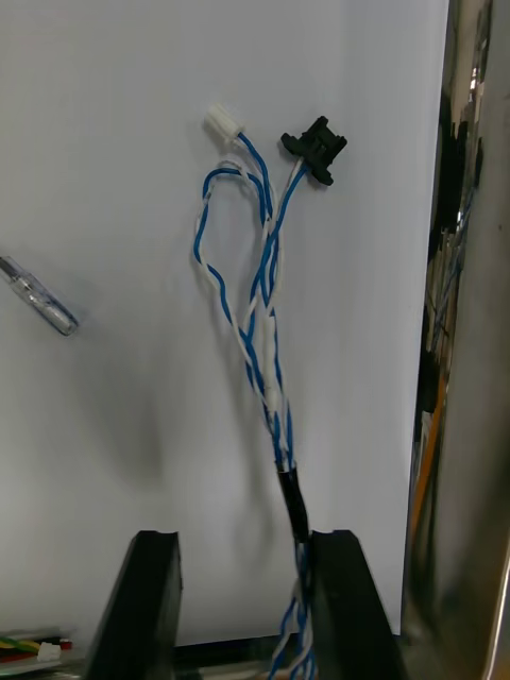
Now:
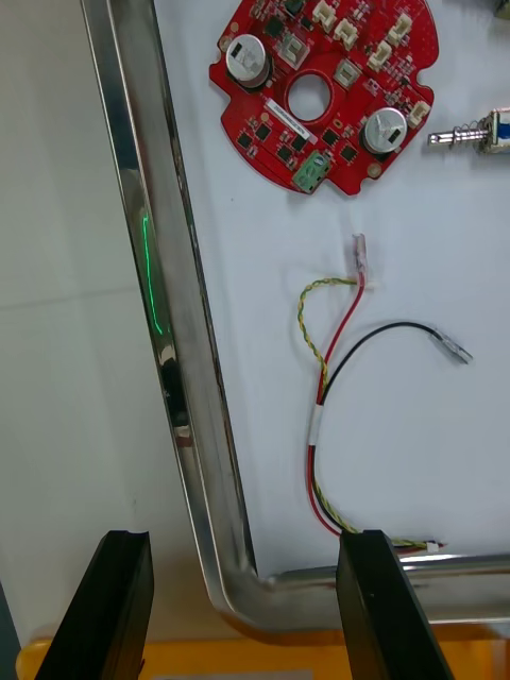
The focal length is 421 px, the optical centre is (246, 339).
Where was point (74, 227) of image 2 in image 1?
out of view
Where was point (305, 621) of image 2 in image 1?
out of view
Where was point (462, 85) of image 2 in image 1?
out of view
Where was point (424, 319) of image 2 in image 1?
out of view
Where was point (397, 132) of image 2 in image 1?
out of view
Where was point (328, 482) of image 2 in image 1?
out of view
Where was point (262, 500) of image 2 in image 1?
out of view
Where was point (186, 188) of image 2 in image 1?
out of view
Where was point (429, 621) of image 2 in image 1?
out of view
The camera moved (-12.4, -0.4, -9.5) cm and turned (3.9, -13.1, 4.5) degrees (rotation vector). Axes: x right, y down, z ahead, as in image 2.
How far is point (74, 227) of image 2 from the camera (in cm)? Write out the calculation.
Match in image 1: out of view, so can't triangulate
Estimated depth: about 21.2 cm
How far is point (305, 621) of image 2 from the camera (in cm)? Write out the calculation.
Match in image 1: out of view, so can't triangulate
Estimated depth: about 21.9 cm
